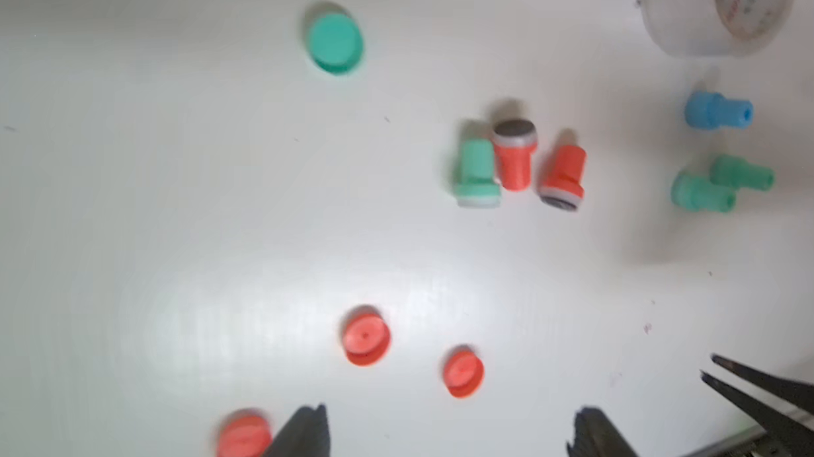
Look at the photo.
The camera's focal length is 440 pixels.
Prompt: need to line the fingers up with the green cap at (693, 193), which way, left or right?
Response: right

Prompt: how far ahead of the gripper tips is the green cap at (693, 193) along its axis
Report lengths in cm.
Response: 22.8

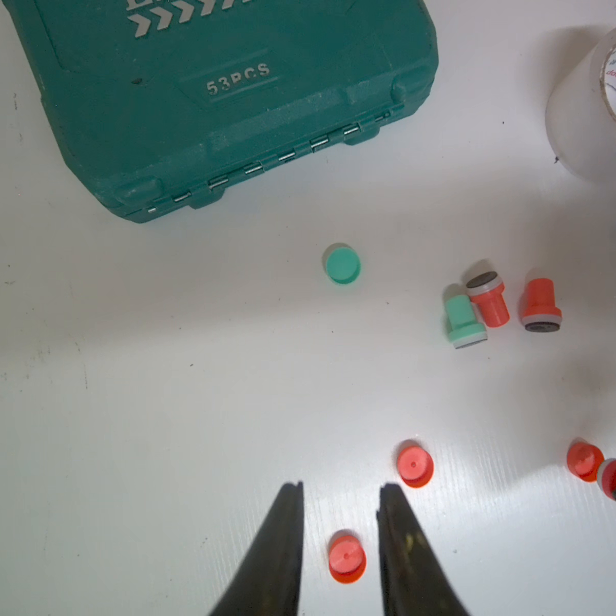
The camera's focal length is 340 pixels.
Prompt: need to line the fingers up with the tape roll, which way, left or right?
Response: right

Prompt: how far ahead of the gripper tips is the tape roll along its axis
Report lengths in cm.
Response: 21.5

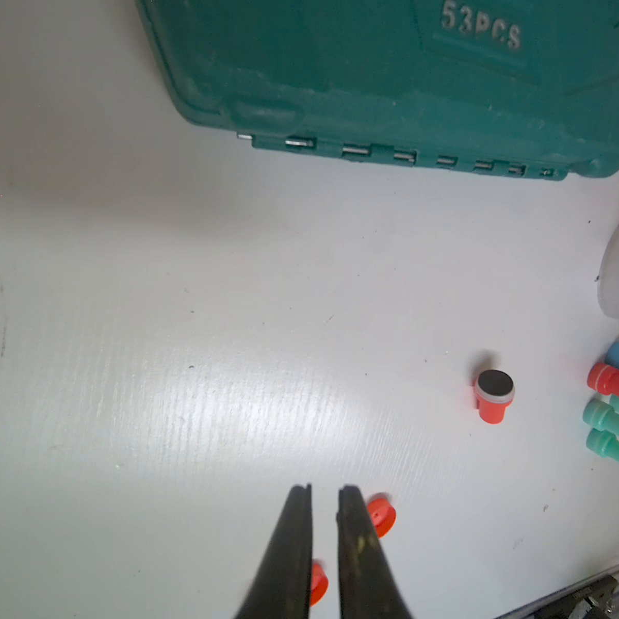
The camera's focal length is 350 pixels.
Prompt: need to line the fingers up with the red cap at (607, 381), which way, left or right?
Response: right

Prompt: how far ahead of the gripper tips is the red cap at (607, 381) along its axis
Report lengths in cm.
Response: 19.6

